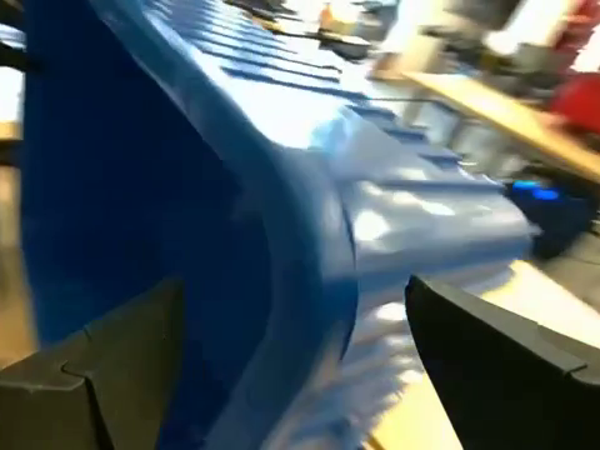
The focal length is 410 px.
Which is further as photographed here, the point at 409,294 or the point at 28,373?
the point at 409,294

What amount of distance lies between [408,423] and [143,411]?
0.579 meters

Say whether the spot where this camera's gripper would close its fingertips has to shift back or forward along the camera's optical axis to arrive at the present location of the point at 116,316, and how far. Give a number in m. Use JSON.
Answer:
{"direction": "back", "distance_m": 0.035}

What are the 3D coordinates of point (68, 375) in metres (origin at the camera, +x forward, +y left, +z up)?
(0.054, 0.033, -0.021)

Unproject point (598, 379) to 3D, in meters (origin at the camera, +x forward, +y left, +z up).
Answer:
(0.060, -0.041, -0.022)

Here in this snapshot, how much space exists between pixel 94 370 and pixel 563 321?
3.413ft

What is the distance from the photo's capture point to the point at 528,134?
2.053 m

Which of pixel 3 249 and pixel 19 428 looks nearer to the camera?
pixel 19 428

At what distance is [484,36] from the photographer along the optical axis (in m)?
2.845

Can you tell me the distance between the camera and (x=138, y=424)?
0.072 m

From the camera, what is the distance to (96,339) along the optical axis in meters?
0.065

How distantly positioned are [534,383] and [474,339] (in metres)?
0.015

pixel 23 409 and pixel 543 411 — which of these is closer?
pixel 23 409

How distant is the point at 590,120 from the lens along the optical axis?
85.10 inches

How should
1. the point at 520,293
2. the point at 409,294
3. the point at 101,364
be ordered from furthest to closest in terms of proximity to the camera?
the point at 520,293
the point at 409,294
the point at 101,364

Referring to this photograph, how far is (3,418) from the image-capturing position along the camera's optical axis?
0.038 m

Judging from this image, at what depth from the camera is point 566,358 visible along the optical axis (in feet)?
0.218

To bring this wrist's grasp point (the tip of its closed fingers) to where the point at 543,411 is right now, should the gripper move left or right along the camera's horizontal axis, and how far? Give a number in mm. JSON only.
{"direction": "right", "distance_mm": 37}

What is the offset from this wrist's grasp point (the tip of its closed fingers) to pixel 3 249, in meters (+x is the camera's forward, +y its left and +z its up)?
(0.414, 0.416, -0.015)

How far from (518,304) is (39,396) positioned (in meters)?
0.995

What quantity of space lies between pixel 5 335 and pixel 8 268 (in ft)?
0.350

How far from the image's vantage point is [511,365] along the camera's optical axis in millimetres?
71

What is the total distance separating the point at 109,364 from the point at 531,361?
0.067 m

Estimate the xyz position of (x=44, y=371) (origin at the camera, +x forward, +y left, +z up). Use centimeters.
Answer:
(5.4, 3.7, -2.1)

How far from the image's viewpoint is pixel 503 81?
108.93 inches

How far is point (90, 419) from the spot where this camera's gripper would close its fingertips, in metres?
0.063

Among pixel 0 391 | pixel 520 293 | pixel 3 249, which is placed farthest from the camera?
pixel 520 293
